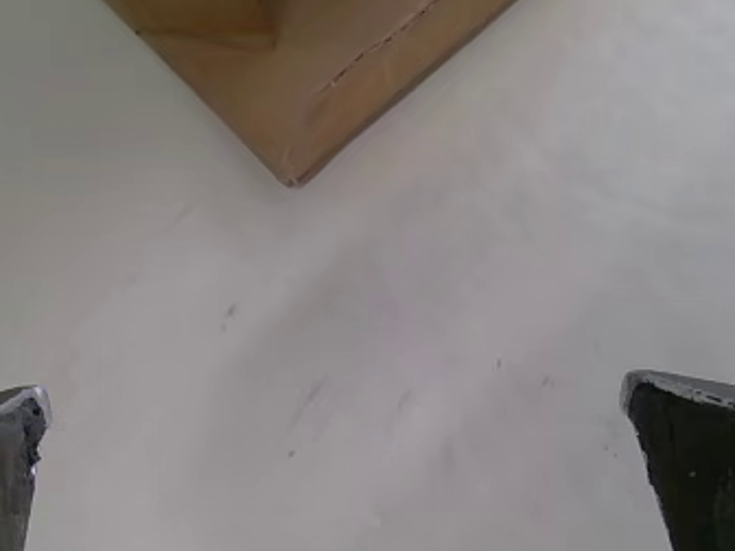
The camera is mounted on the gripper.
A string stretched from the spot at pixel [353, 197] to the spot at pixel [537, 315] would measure 4.2 centimeters.
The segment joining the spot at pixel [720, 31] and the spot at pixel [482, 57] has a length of 4.1 centimeters.
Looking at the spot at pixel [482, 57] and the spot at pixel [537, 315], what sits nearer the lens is the spot at pixel [537, 315].
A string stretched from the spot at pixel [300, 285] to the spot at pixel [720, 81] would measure 8.0 centimeters.
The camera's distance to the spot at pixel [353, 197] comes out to 16.5 centimeters.
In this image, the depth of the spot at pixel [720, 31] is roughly 16.0 centimeters.
